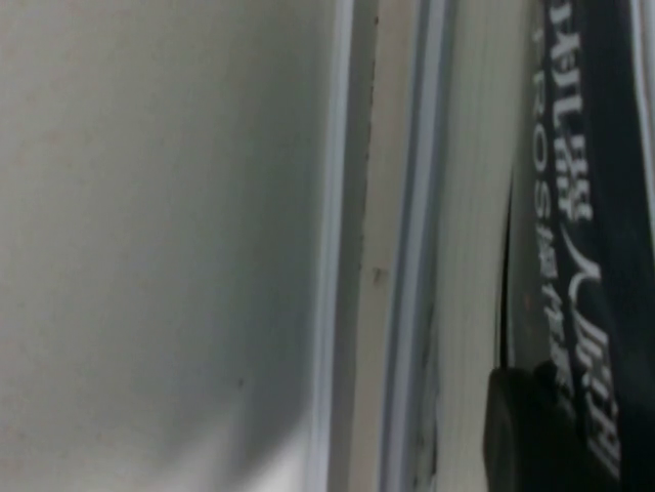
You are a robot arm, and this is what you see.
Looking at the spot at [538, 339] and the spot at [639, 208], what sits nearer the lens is the spot at [639, 208].
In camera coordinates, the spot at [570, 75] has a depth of 88 mm.
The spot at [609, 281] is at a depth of 83 mm.
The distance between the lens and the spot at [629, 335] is 81 mm.
